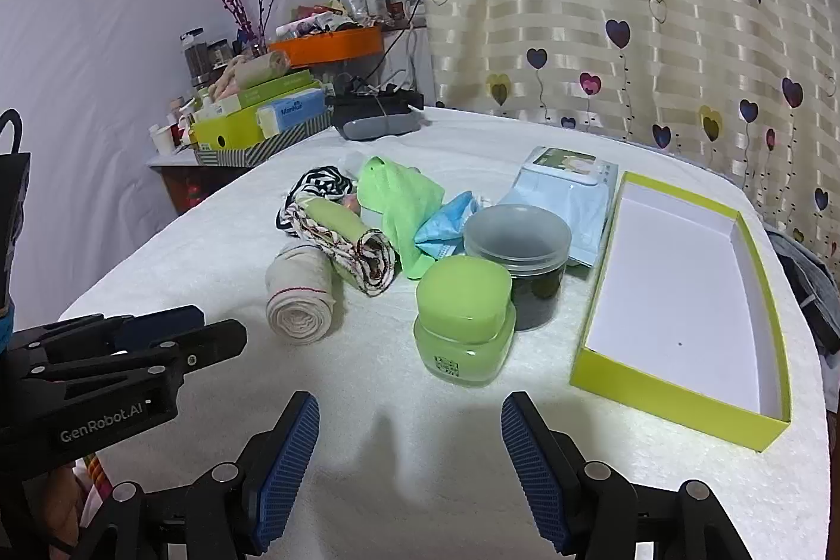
The real width of the red-trimmed white cloth at (298, 279) is roughly 4.2 cm.
